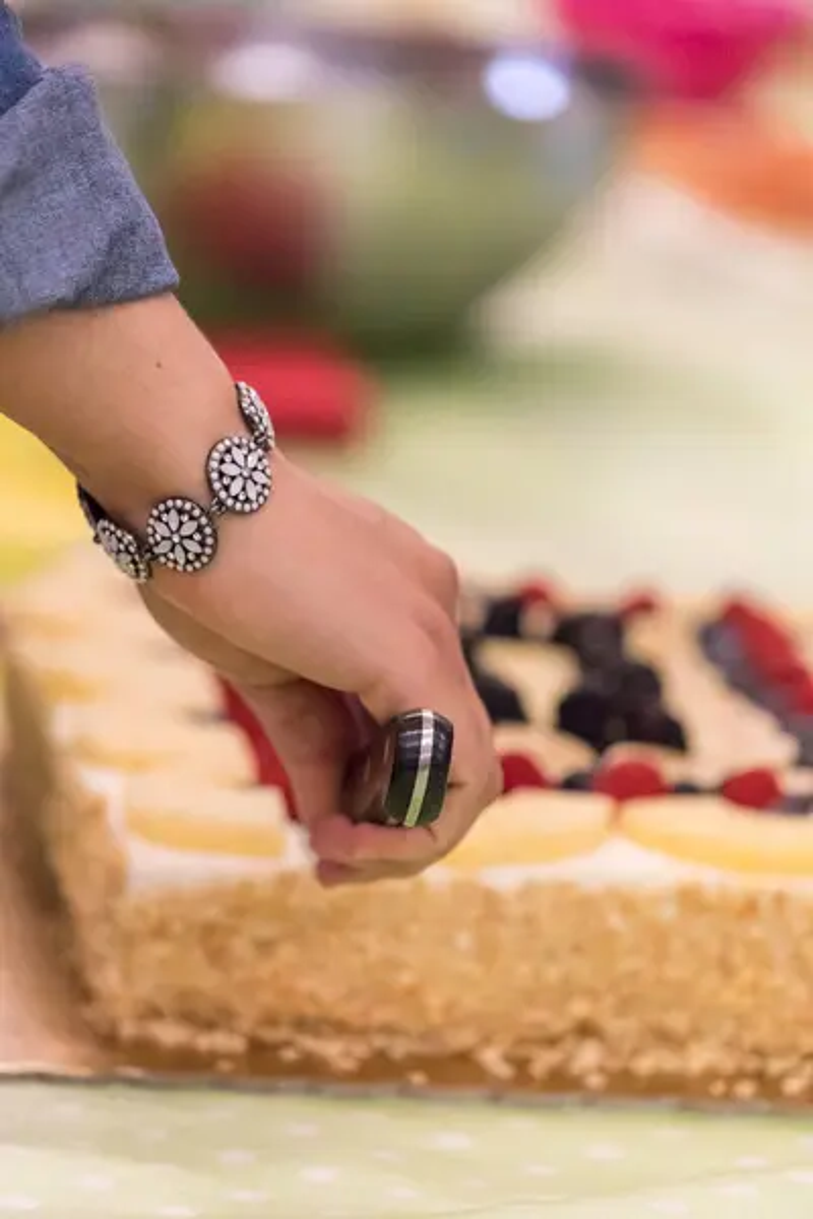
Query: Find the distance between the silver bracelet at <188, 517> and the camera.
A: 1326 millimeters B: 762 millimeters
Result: B
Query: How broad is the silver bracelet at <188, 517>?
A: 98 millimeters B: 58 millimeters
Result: B
